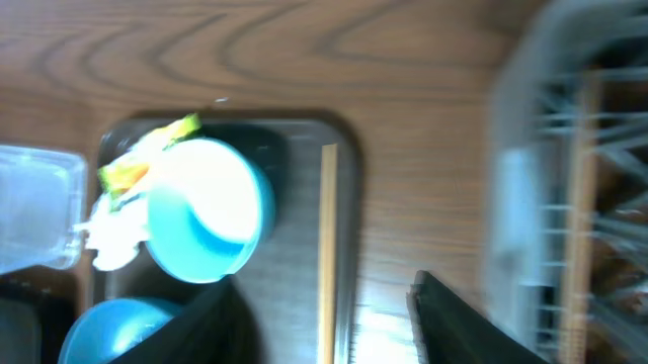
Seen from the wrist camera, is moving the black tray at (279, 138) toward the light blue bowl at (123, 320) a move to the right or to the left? left
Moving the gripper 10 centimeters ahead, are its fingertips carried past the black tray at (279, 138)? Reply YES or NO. NO
